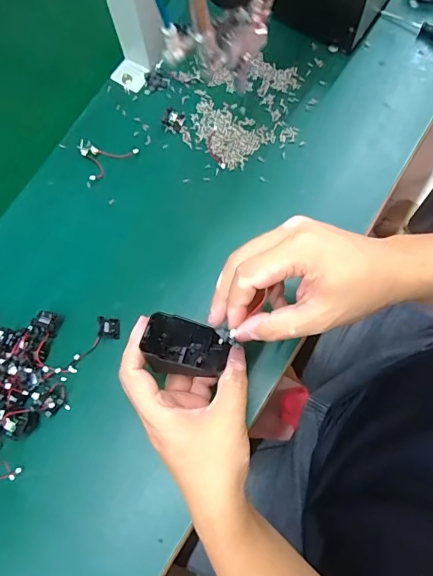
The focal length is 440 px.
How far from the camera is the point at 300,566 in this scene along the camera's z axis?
1.119 ft

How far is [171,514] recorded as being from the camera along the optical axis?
40.2 cm

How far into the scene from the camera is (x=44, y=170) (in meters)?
0.505

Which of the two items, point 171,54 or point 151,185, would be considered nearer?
point 171,54

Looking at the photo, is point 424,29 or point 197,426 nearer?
point 197,426

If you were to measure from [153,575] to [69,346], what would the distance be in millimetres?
233

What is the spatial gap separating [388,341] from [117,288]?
0.331 meters

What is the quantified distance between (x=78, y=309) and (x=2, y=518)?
21.5cm

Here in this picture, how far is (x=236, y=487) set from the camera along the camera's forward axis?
12.78 inches

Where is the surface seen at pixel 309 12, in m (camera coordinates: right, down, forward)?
(0.103, -0.305, 0.516)

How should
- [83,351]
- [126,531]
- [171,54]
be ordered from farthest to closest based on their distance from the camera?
1. [83,351]
2. [126,531]
3. [171,54]

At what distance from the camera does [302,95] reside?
52.2 cm

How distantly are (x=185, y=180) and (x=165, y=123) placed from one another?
7.1cm

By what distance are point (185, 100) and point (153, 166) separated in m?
0.088

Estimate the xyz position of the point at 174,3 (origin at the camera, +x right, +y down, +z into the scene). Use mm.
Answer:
(-25, -172, 285)

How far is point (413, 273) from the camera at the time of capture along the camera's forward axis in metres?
0.324

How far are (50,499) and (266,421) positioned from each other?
74.3 centimetres

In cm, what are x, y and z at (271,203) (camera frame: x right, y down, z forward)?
(6.2, -9.3, 49.9)

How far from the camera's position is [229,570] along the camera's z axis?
0.309 metres

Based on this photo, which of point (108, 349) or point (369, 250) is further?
point (108, 349)

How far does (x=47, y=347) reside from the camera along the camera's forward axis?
450 mm

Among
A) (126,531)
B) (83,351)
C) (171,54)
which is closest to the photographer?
(171,54)

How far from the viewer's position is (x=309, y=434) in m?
0.542
